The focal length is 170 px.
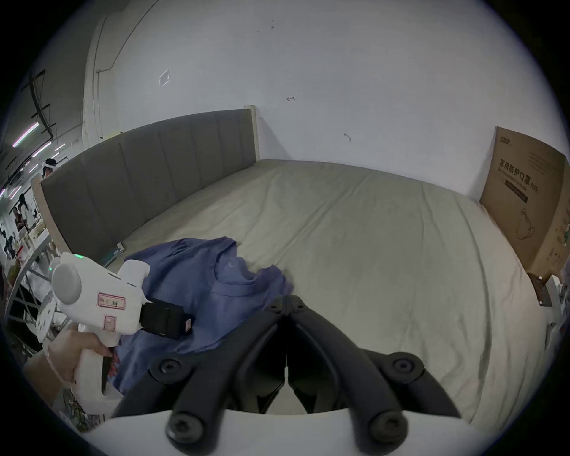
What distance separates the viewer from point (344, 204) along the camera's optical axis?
1.628 ft

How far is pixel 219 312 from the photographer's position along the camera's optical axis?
235 mm

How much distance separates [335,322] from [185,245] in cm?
37.3

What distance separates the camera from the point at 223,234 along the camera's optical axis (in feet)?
1.324

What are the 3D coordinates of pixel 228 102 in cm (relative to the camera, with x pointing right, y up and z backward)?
(-40.1, 89.5, -93.6)

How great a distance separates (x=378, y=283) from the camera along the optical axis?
26.2 cm

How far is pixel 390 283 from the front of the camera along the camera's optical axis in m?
0.256

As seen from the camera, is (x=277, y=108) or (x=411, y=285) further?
(x=277, y=108)

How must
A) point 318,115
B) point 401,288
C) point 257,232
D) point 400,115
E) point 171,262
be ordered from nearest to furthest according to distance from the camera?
point 401,288, point 171,262, point 257,232, point 400,115, point 318,115

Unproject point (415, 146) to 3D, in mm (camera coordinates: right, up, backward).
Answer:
(686, 431, -640)

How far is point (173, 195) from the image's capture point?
1.922 feet

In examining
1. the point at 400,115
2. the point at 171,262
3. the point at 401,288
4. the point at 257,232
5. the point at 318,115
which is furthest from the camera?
the point at 318,115

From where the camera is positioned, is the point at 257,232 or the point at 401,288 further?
the point at 257,232

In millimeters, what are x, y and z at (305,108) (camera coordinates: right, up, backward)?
(116, 677, -794)

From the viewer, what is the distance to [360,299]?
240mm

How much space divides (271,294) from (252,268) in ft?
0.244

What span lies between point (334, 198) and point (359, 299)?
14.27 inches

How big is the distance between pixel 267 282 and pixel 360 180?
2.012 feet

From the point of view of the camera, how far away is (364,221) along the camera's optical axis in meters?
0.414

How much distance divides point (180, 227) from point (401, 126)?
3.477 ft

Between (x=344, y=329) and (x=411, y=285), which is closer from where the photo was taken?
(x=344, y=329)

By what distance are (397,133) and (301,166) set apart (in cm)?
55.8

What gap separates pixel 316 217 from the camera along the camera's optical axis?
0.443 m
